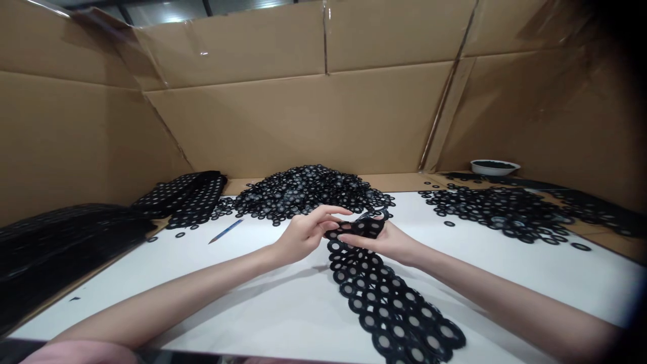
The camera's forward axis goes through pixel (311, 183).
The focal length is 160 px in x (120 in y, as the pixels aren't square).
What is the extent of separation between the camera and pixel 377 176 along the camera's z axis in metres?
0.640

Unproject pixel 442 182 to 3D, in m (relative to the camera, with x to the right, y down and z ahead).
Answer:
(0.443, -0.004, 0.540)

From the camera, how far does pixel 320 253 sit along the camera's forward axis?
0.296m

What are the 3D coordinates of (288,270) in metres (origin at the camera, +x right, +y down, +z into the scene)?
(-0.038, 0.192, 0.268)

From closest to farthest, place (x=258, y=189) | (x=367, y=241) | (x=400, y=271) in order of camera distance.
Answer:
(x=367, y=241) → (x=400, y=271) → (x=258, y=189)

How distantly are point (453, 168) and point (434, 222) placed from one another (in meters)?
0.417

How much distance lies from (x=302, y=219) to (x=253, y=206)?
29.4cm

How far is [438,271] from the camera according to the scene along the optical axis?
7.40 inches

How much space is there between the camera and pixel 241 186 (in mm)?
623

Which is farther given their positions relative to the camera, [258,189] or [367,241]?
[258,189]

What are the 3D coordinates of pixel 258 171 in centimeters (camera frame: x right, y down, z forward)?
(-22.7, -7.0, 69.2)

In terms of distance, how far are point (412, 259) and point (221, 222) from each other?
42.3cm

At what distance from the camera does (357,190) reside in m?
0.485

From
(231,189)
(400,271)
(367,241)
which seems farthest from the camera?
(231,189)

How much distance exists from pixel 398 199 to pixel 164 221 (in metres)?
0.654

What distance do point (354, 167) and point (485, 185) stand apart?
0.412 m

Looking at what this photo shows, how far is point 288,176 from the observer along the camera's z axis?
1.757ft

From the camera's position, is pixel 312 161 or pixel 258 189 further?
pixel 312 161

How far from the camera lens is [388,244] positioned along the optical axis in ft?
0.683

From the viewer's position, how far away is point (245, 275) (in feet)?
0.660

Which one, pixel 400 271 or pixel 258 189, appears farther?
pixel 258 189

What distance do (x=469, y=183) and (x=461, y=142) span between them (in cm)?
19.5

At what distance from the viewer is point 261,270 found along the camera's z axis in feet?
0.680
